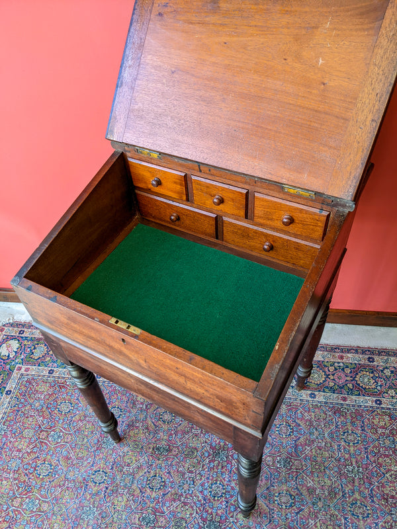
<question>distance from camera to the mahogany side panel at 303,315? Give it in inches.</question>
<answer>60.9 in</answer>
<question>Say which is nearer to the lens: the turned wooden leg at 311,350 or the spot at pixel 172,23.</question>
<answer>the spot at pixel 172,23</answer>
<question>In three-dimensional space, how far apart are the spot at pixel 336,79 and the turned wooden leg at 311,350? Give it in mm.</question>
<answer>912 mm</answer>
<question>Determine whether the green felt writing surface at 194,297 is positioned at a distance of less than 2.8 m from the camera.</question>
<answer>yep</answer>
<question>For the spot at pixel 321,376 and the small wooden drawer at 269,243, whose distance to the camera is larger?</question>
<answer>the spot at pixel 321,376</answer>
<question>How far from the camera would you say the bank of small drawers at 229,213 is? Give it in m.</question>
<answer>1.835 m</answer>
